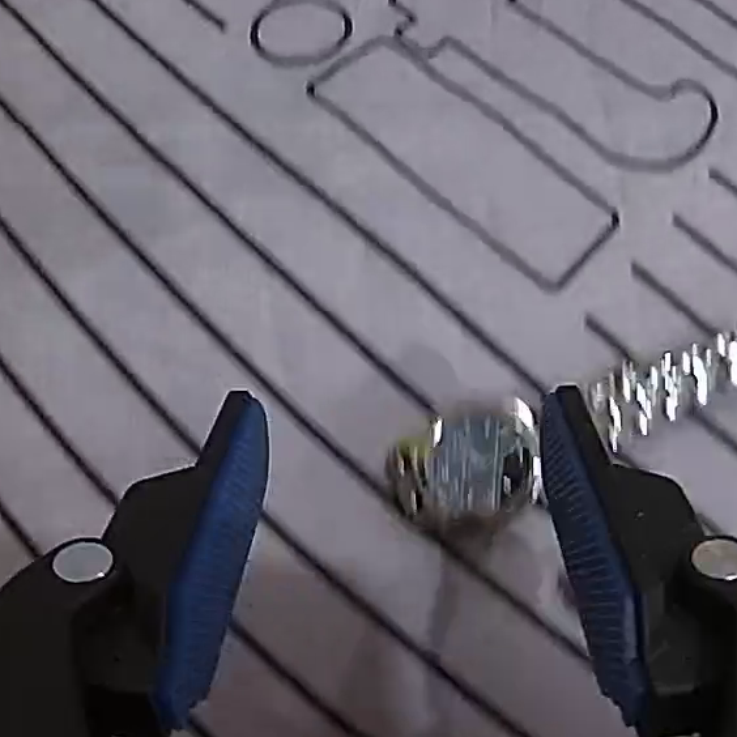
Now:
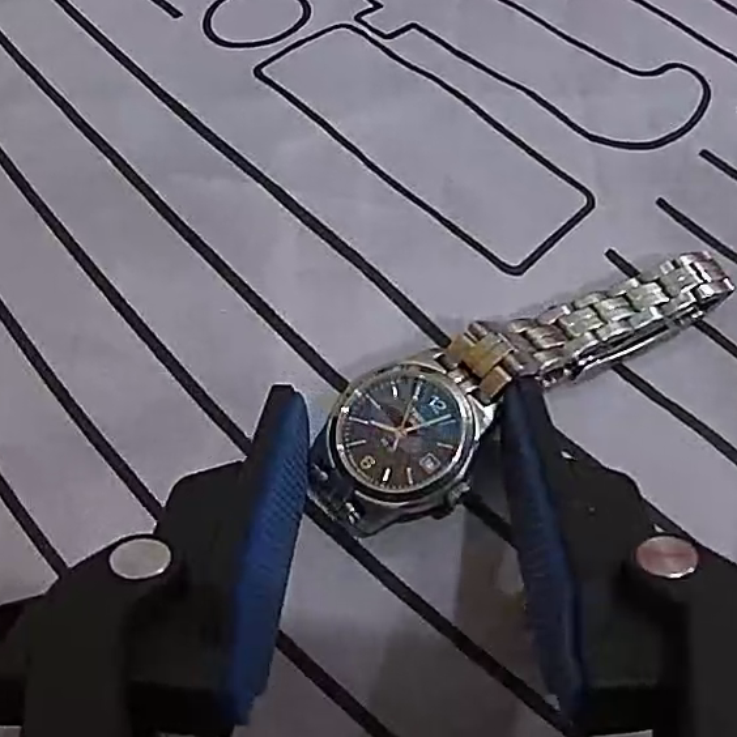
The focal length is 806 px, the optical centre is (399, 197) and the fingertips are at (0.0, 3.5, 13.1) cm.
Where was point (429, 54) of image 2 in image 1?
[465, 71]
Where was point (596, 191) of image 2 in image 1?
[620, 209]
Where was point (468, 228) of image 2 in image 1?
[511, 246]
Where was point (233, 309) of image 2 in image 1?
[311, 328]
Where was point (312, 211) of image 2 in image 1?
[374, 230]
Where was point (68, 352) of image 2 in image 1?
[162, 371]
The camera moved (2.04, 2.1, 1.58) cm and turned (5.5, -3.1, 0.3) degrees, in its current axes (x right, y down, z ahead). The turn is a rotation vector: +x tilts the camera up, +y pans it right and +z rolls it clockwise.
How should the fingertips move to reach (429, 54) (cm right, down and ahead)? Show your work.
In image 1: (465, 71)
Lens distortion: small
With the camera's turn undone = (465, 71) rotated by (-5.5, 3.1, -0.3) degrees = (508, 148)
Disparity in y = 148 − 54 = 94 px
Pixels from centre = 148 − 197 = -49 px
Depth = (focal length × move down − pixels from centre × move ahead) / disparity = (806 × 2.1 − (-49) × 1.58) / 94 = (1692.6 − (-77.42)) / 94 = 1770.02 / 94 = 18.8 cm
Right of the camera = (x − centre x) × depth / focal length = (429 − 399) × 18.8 / 806 = 0.7 cm
Down from the camera = (y − centre y) × depth / focal length = (54 − 197) × 18.8 / 806 = -3.3 cm
Offset = (right, down, depth) − fingertips = (0.7, -3.3, 18.8) − (0.0, 3.5, 13.1) = (0.7, -6.8, 5.7) cm
Would closing now pinch that exact spot? no
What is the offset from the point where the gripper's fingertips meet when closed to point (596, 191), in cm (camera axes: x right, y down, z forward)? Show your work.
In image 1: (620, 209)
Lens distortion: small
With the camera's turn undone = (620, 209) rotated by (-5.5, 3.1, -0.3) degrees = (669, 286)
Disparity in y = 286 − 191 = 95 px
Pixels from centre = 286 − 197 = 89 px
Depth = (focal length × move down − pixels from centre × move ahead) / disparity = (806 × 2.1 − 89 × 1.58) / 95 = (1692.6 − 140.62) / 95 = 1551.98 / 95 = 16.3 cm
Right of the camera = (x − centre x) × depth / focal length = (596 − 399) × 16.3 / 806 = 4.0 cm
Down from the camera = (y − centre y) × depth / focal length = (191 − 197) × 16.3 / 806 = -0.1 cm
Offset = (right, down, depth) − fingertips = (4.0, -0.1, 16.3) − (0.0, 3.5, 13.1) = (4.0, -3.6, 3.2) cm
Would closing now pinch that exact spot? no
